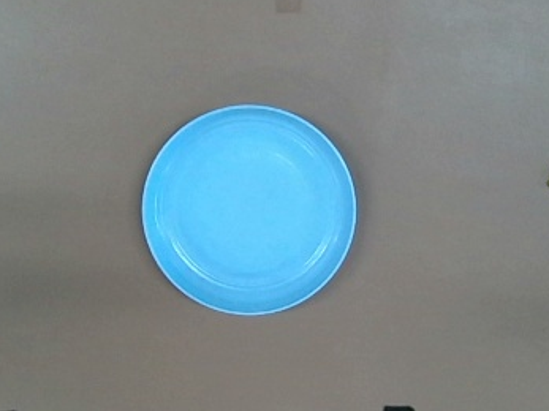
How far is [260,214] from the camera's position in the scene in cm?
58.6

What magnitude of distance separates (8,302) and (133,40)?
11.26 inches

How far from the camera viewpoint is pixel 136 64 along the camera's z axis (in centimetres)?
56.3

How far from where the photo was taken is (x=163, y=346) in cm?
60.9

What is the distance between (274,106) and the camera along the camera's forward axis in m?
0.57

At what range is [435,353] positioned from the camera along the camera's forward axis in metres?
0.62

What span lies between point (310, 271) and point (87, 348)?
0.24 metres

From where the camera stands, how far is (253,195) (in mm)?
582

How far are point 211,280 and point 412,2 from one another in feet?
1.05

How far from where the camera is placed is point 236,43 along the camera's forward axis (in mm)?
563

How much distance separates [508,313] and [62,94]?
48.0 cm

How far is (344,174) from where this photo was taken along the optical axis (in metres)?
0.56

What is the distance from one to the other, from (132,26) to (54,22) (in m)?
0.07

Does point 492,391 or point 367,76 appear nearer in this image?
point 367,76

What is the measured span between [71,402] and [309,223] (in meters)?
0.30

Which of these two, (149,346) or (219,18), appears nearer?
(219,18)

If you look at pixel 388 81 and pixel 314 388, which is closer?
pixel 388 81

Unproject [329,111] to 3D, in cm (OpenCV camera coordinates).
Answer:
(5.1, -8.8, 57.6)

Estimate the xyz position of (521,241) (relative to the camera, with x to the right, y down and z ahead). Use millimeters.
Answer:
(237, 34, 602)

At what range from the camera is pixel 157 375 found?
614mm

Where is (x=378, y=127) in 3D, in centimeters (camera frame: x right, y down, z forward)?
(9.7, -7.4, 58.0)
